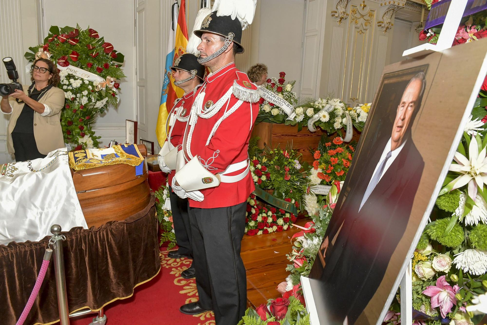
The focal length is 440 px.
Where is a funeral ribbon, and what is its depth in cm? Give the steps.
Position in the image: (277, 101)
Edge pixels: (258, 87), (295, 115)
Size in pixels = √((295 − 258)² + (115 − 87)²) = 46 px
Real size ≈ 42.6 cm
Distance = focal length × real size / size in pixels = 440 × 42.6 / 46 = 407.5 cm
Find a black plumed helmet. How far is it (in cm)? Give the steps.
Position in the image: (222, 28)
Edge pixels: (202, 21), (241, 35)
Size in pixels = √((241 − 202)² + (35 − 21)²) = 41 px
Real size ≈ 25.2 cm
Distance = focal length × real size / size in pixels = 440 × 25.2 / 41 = 270.4 cm
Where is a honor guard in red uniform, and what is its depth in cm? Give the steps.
Position in the image: (169, 150)
Edge pixels: (182, 55), (182, 275)
Size in pixels = 275 − 55 = 220 px
Real size ≈ 176.7 cm
Distance = focal length × real size / size in pixels = 440 × 176.7 / 220 = 353.4 cm
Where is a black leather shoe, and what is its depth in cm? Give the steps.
Position in the image: (192, 309)
Edge pixels: (179, 308), (210, 309)
Size in pixels = √((210 − 179)² + (309 − 308)²) = 31 px
Real size ≈ 23.0 cm
Distance = focal length × real size / size in pixels = 440 × 23.0 / 31 = 326.5 cm
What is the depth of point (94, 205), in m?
2.82
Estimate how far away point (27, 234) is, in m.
2.65
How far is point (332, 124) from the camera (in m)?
4.97
